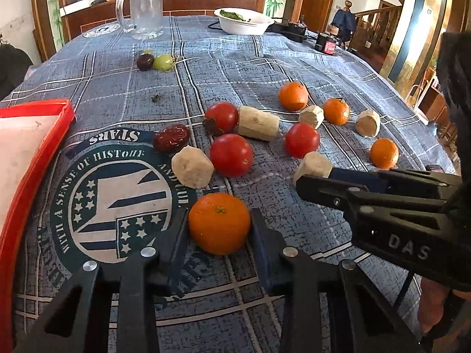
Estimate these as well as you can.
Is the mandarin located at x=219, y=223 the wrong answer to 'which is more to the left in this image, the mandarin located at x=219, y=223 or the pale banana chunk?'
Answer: no
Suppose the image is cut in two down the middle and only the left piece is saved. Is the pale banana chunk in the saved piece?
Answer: no
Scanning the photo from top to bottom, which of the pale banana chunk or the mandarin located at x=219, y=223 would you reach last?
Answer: the mandarin
